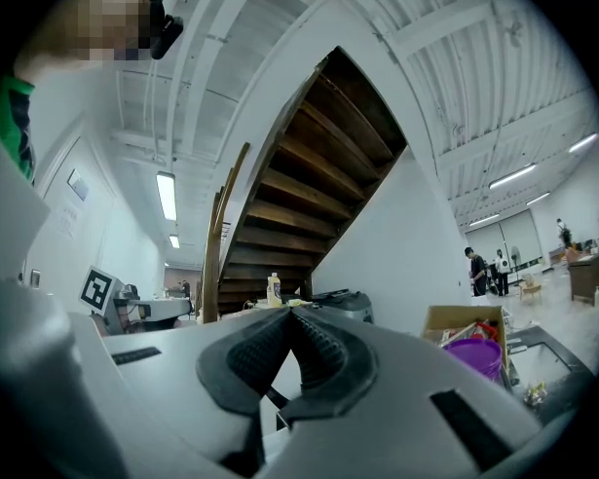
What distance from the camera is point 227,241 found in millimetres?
1297

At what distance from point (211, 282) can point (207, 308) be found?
27.6 centimetres

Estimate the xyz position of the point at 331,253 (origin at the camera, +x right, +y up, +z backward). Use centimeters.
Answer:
(43.5, -19.2, -196.7)

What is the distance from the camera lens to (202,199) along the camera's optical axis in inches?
84.00

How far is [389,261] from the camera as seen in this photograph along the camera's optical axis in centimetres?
139.6

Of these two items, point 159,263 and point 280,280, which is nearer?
point 280,280

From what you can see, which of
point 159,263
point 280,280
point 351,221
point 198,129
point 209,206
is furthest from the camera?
point 159,263

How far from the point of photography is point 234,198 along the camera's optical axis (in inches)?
65.15

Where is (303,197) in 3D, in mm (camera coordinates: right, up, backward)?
(34, 363, -1231)

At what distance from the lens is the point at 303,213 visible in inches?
59.89

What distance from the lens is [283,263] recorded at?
179.6 centimetres

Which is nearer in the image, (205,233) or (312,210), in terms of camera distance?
(312,210)

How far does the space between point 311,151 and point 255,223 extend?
80.6 cm

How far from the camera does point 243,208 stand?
105.5 centimetres

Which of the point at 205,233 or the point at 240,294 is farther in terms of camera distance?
the point at 205,233

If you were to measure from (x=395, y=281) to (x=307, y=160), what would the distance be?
1.396 m

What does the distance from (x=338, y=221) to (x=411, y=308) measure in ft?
4.087

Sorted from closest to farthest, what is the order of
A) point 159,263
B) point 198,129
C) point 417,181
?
point 198,129 → point 417,181 → point 159,263

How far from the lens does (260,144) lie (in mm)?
1136

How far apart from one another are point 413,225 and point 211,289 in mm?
2193

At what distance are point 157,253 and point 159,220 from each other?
1.374m

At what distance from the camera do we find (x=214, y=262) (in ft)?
4.952

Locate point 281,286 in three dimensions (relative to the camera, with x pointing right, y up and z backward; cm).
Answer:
(-26.0, -70.9, -213.7)
